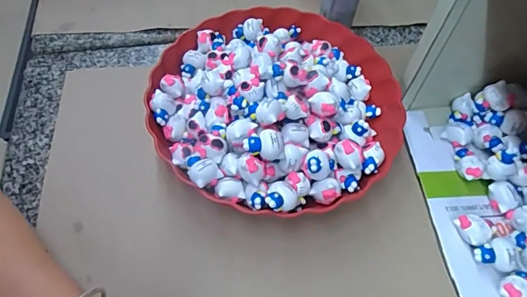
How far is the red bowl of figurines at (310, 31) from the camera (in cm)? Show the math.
Endpoints: (144, 110), (405, 110)
Actual size ≈ 25.7 cm
Size in the image = 405 - 144 = 261 px
Focal length ≈ 420 px
Distance = focal length * actual size / size in the image = 420 * 25.7 / 261 = 41.4 cm
